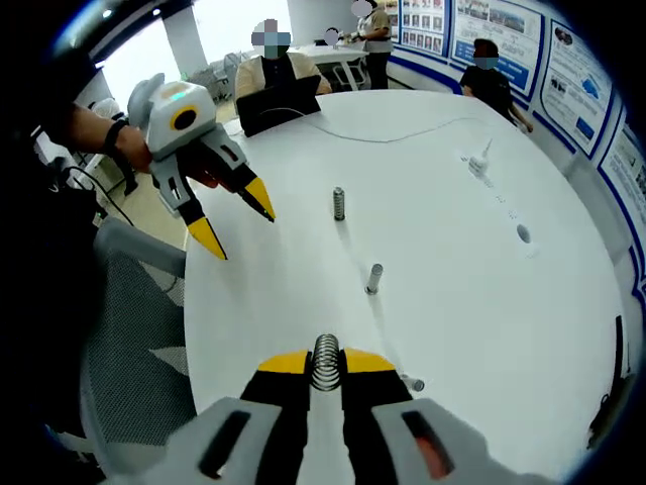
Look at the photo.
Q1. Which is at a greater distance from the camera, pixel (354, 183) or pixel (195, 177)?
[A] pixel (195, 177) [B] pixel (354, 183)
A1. [B]

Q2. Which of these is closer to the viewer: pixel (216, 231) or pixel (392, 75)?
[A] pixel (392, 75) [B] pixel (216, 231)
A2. [B]

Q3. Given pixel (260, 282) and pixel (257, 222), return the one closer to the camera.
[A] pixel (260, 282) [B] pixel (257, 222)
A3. [A]

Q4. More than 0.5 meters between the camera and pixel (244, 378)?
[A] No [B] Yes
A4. [A]

